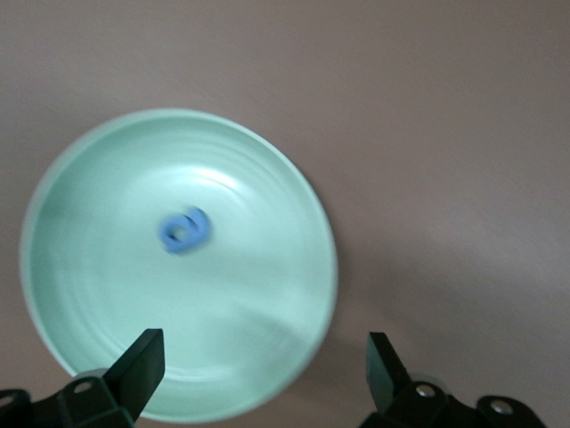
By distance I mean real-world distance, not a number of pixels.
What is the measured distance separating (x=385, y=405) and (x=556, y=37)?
0.841 feet

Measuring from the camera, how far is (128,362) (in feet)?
0.40

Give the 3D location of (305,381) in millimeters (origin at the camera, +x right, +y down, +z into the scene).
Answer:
(13, 118, 248)

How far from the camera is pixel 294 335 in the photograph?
230 millimetres

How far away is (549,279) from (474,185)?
0.278 feet

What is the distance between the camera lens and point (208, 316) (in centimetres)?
24.1

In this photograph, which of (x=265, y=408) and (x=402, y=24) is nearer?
(x=402, y=24)

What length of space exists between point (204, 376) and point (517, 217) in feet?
0.80

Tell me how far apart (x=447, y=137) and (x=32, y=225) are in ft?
0.91

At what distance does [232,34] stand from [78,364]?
0.797 feet

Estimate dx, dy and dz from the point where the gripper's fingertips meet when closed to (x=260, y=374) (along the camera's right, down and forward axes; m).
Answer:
(-0.008, 0.043, 0.066)

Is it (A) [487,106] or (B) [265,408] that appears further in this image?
(B) [265,408]

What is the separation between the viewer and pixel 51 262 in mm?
228

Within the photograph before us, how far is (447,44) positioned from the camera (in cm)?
22.8

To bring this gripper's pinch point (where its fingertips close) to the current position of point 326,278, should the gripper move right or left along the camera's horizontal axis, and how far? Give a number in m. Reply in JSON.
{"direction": "right", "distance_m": 0.035}

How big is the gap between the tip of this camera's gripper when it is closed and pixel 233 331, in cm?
8.3

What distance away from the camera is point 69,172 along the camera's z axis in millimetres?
218

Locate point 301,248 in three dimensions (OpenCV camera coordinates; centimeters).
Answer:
(0.9, 2.0, 23.1)

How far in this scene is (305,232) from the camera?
0.23 meters

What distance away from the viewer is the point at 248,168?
22.9cm

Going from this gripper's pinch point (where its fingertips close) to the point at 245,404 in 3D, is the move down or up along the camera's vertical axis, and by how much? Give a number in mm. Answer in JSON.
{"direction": "down", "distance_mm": 58}

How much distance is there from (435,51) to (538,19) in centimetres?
6.9

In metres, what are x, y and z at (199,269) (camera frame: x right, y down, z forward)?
(-0.061, 0.036, 0.239)

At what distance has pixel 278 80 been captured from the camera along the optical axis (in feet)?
0.76
